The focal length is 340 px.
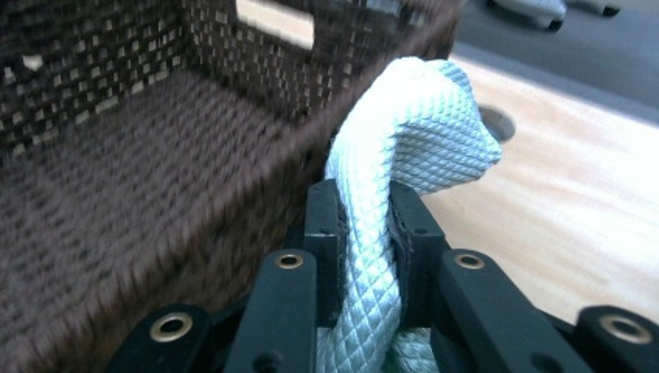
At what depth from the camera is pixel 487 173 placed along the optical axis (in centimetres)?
26.0

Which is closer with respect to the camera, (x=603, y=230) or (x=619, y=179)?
(x=603, y=230)

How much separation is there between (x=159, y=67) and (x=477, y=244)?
0.314 m

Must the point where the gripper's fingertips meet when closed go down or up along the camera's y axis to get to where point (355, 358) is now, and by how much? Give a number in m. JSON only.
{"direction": "down", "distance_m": 0.033}

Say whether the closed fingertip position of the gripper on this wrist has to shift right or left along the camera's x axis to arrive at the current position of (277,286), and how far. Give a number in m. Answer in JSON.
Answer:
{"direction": "left", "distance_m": 0.018}

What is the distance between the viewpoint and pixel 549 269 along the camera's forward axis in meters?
0.211

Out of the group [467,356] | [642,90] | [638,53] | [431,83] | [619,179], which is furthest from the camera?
[638,53]

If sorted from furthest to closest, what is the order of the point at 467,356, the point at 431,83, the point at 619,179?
the point at 619,179
the point at 431,83
the point at 467,356

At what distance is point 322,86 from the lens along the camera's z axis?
0.255m

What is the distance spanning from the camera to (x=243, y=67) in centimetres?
29.5

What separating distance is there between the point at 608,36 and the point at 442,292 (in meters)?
2.000

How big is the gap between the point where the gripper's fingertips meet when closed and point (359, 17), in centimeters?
14.9

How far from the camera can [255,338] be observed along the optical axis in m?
0.051

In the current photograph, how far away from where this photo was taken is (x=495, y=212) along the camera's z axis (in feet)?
0.780

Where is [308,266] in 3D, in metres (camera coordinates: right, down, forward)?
(-0.004, 0.016, 0.068)

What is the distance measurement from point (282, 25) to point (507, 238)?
342mm

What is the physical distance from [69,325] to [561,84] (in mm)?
1597

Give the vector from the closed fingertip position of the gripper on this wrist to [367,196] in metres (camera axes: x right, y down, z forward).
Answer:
(0.001, -0.004, -0.026)

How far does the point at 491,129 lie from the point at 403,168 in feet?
0.706

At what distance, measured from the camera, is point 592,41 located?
1.473 meters

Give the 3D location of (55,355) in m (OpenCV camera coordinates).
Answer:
(-0.067, 0.041, 0.082)

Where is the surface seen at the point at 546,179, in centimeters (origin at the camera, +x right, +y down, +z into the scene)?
(16.6, -0.5, 25.6)

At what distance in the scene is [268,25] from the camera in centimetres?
40.8

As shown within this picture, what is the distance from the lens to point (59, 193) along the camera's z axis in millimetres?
244

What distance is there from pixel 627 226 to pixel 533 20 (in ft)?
5.769

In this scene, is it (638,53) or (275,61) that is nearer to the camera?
(275,61)
